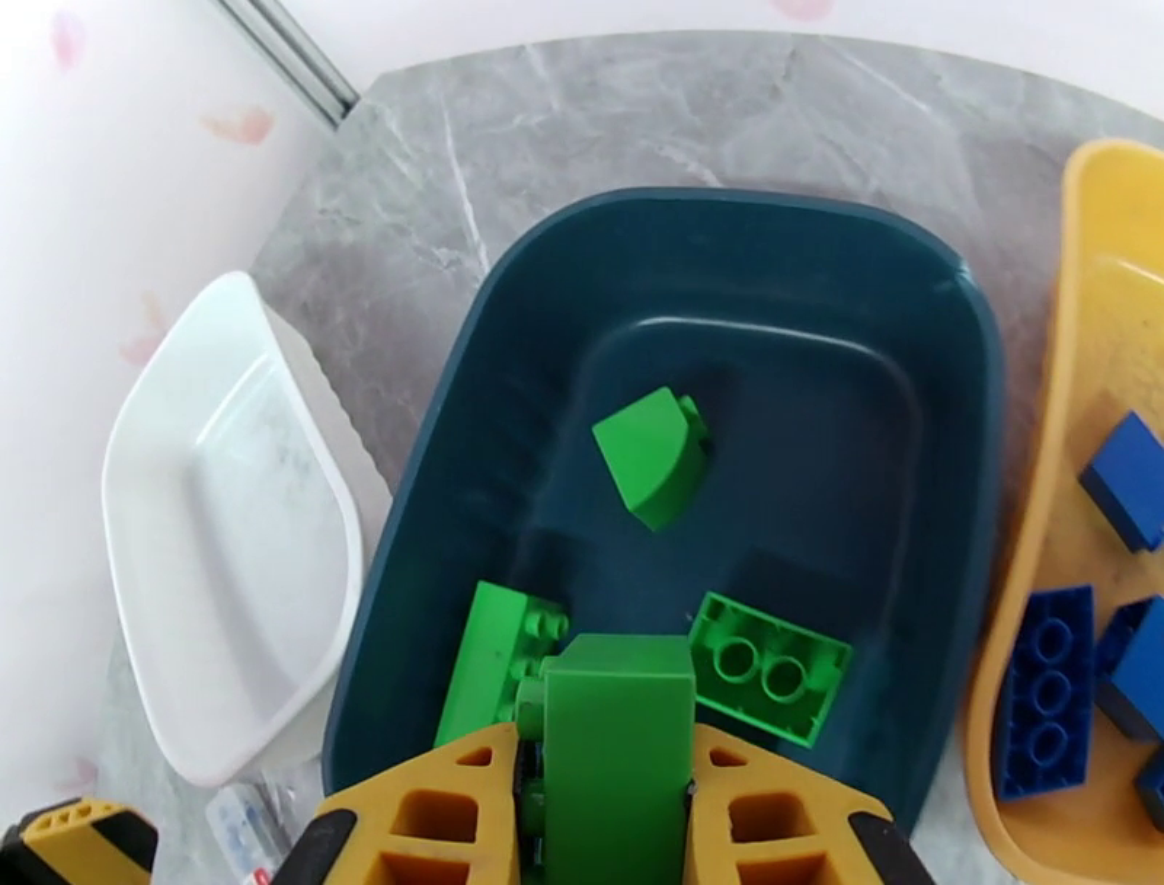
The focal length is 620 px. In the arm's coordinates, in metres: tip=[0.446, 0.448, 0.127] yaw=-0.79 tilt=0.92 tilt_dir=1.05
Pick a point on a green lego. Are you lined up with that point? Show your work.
Green lego: pixel (766, 671)
Going straight down, the gripper lands at: (610, 752)
Offset right in the picture ≈ 0.019 m
Offset up in the picture ≈ 0.014 m
Picture right, in the arm's axes = (cos(yaw), sin(yaw)) = (cos(-0.79), sin(-0.79)) = (0.704, -0.710)
Picture up, in the arm's axes = (-sin(yaw), cos(yaw)) = (0.710, 0.704)
Move = offset right × picture right + offset up × picture up = 0.019 × (0.704, -0.710) + 0.014 × (0.710, 0.704) = (0.023, -0.004) m
Target = tip + move = (0.446, 0.448) + (0.023, -0.004) = (0.469, 0.444) m
Length of the move = √(0.023² + (-0.004)²) = 0.023 m
Lined up (within 0.02 m)? 0.023 ≥ 0.02, so no
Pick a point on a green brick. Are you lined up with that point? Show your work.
Green brick: pixel (620, 693)
Going straight down, the gripper lands at: (610, 752)
Offset right in the picture ≈ 0.010 m
Offset up in the picture ≈ 0.010 m
Picture right, in the arm's axes = (cos(yaw), sin(yaw)) = (cos(-0.79), sin(-0.79)) = (0.704, -0.710)
Picture up, in the arm's axes = (-sin(yaw), cos(yaw)) = (0.710, 0.704)
Move = offset right × picture right + offset up × picture up = 0.010 × (0.704, -0.710) + 0.010 × (0.710, 0.704) = (0.014, 0.000) m
Target = tip + move = (0.446, 0.448) + (0.014, 0.000) = (0.460, 0.448) m
Length of the move = √(0.014² + 0.000²) = 0.014 m
Lined up (within 0.02 m)? 0.014 < 0.02, so yes
